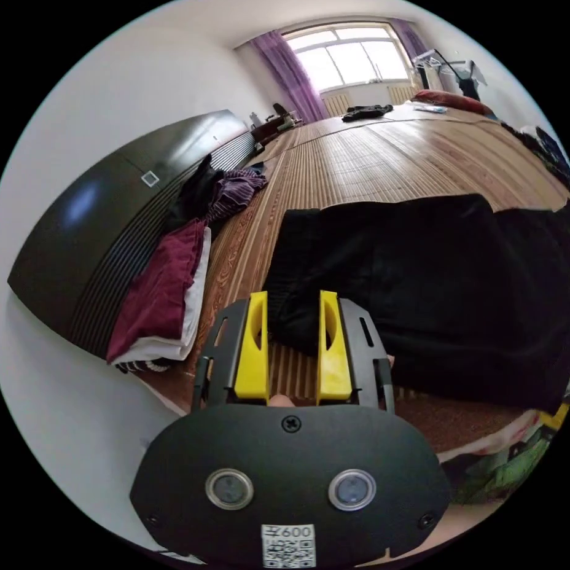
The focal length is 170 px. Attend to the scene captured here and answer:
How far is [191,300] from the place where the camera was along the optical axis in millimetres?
455

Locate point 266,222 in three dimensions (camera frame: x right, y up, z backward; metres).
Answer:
(-0.070, 0.235, -0.628)

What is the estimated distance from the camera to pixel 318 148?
94.0 centimetres

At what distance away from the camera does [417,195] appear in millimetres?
391

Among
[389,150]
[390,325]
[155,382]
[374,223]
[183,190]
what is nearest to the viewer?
[390,325]

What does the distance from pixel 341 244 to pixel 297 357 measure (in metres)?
0.239

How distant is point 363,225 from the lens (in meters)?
0.334

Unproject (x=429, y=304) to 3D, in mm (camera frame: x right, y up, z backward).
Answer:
(231, -28, -218)

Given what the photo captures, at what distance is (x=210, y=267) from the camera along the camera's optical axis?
0.636 metres

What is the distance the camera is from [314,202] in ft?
1.903

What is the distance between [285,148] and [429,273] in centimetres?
168.1

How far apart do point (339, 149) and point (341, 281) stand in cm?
94.6

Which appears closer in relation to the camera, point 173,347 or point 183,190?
point 173,347

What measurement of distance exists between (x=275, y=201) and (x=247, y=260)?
0.346m

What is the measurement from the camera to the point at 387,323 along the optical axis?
23.3cm

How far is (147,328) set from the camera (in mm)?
337

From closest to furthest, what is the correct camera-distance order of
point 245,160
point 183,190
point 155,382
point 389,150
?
point 155,382 < point 389,150 < point 183,190 < point 245,160

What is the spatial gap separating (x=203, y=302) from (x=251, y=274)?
197 millimetres

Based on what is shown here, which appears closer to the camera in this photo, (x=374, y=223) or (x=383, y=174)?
(x=374, y=223)

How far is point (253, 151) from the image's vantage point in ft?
7.486

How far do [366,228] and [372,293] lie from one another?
5.77 inches

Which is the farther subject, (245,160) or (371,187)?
(245,160)

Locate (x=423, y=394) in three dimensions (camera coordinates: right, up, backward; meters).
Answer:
(0.200, -0.155, -0.169)
